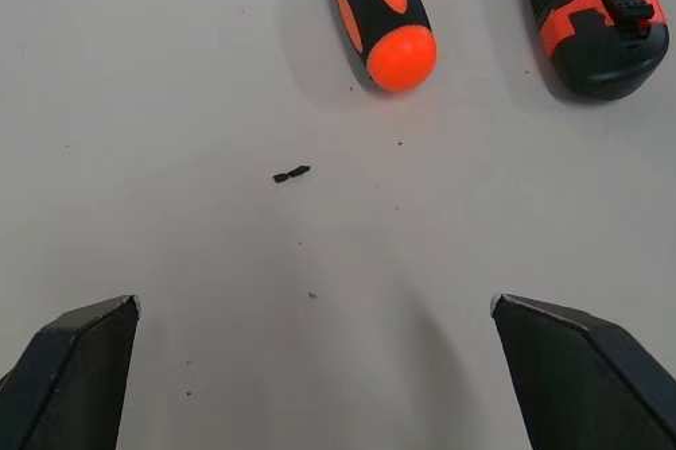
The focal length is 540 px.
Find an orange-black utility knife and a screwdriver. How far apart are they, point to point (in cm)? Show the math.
Orange-black utility knife: pixel (599, 15), depth ≈ 16.4 cm
Screwdriver: pixel (384, 15), depth ≈ 15.9 cm
Difference across the image ≈ 6.9 cm
Depth difference = 16.4 - 15.9 = 0.5 cm
Straight-line distance = √(difference across the image² + depth difference²) = √(6.9² + 0.5²) = 6.9 cm
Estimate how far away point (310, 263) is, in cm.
14.6
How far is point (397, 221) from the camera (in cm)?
15.1
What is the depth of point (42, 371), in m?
0.068
